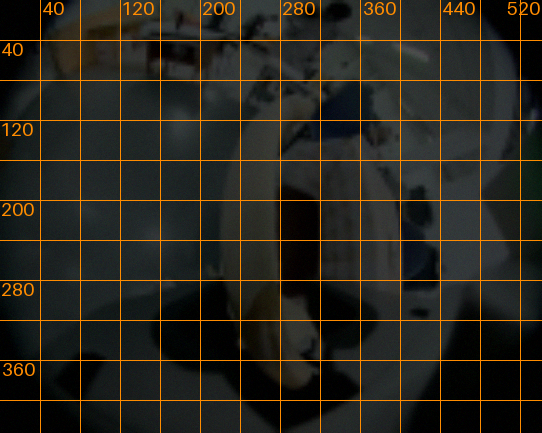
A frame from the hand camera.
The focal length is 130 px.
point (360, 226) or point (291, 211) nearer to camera point (360, 226)
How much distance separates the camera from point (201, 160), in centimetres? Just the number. 69.9
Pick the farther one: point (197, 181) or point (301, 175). point (197, 181)
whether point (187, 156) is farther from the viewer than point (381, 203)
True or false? true
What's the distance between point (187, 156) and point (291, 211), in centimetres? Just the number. 70.2
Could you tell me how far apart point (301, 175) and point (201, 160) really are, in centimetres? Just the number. 61.2
